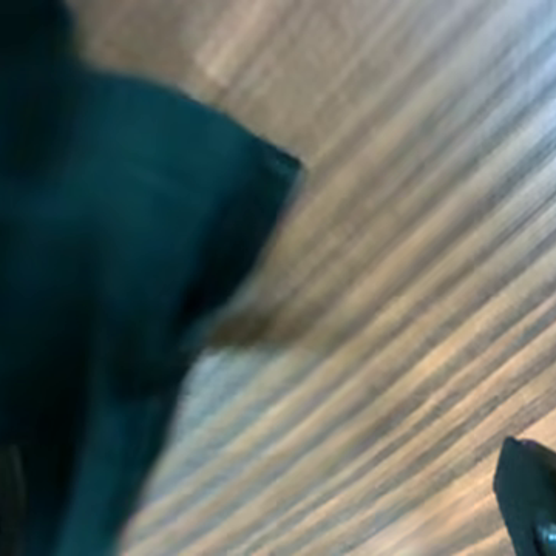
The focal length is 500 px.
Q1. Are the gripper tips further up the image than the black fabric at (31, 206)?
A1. no

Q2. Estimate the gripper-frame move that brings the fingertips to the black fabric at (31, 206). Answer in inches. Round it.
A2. left 2 inches, up 2 inches, forward 1 inch

